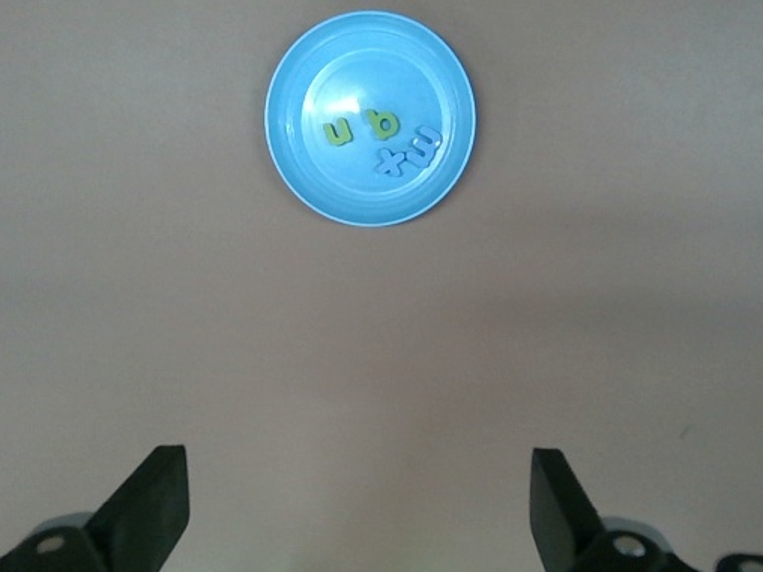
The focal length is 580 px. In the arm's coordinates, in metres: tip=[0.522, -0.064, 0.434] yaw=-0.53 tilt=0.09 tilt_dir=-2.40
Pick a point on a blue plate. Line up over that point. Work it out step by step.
Blue plate: at (368, 116)
Where the gripper would land: (396, 248)
Gap right in the image ≈ -0.023 m
Gap up in the image ≈ 0.132 m
Image right, in the arm's axes = (cos(yaw), sin(yaw)) = (cos(-0.53), sin(-0.53)) = (0.863, -0.506)
Image up, in the arm's axes = (-sin(yaw), cos(yaw)) = (0.506, 0.863)
Move = gap right × image right + gap up × image up = -0.023 × (0.863, -0.506) + 0.132 × (0.506, 0.863) = (0.047, 0.126) m
New position = tip + move = (0.522, -0.064) + (0.047, 0.126) = (0.569, 0.062) m
Distance to move = √(0.047² + 0.126²) = 0.134 m
Lined up before moving (within 0.02 m)? 0.134 ≥ 0.02, so no
